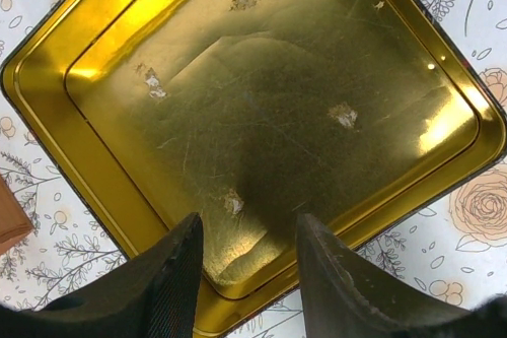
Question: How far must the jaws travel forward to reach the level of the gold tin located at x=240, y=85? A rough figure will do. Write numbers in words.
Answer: Ten centimetres.

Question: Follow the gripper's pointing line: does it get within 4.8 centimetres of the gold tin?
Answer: Yep.

